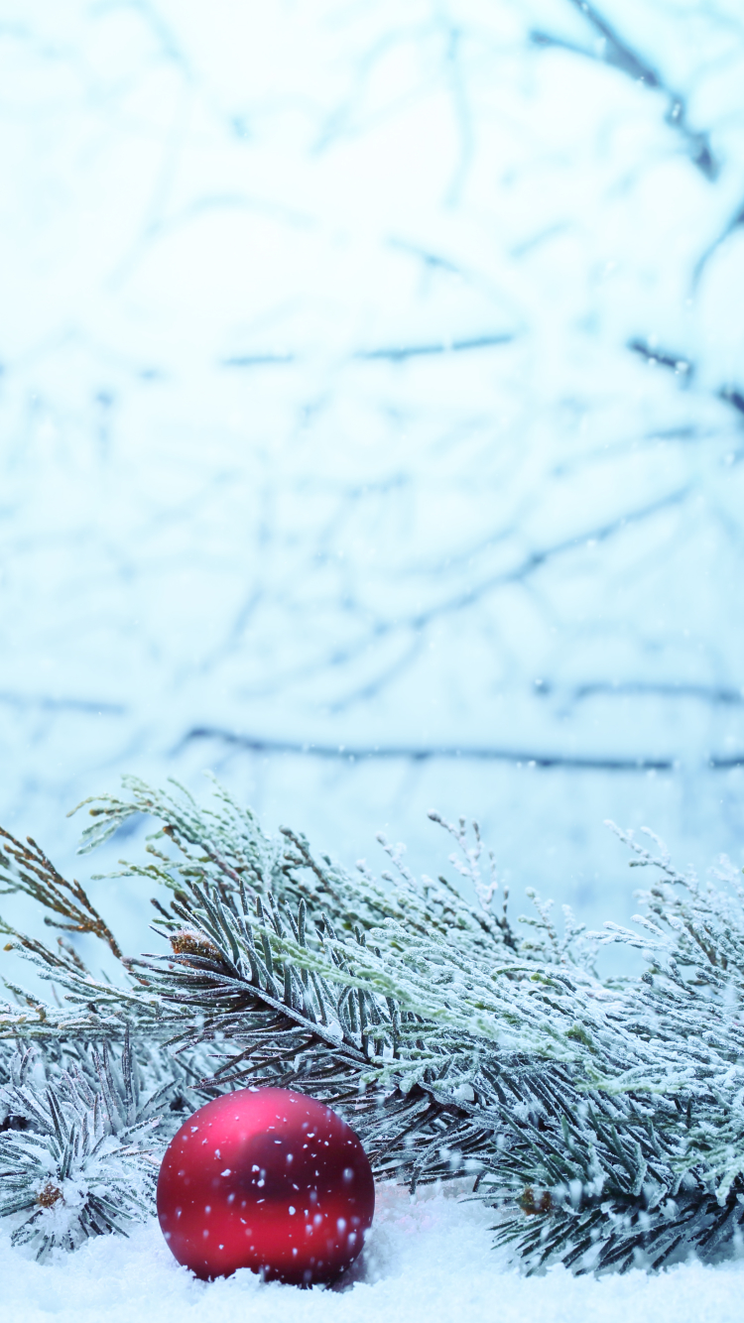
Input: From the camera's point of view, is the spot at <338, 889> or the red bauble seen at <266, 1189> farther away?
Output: The spot at <338, 889>.
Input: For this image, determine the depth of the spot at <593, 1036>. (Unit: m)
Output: 0.350 m.
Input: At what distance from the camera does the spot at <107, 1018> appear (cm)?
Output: 38.5 cm.
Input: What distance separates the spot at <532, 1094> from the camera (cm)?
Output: 38.3 cm.
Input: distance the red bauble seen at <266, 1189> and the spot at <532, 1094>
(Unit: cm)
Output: 8.8 cm.
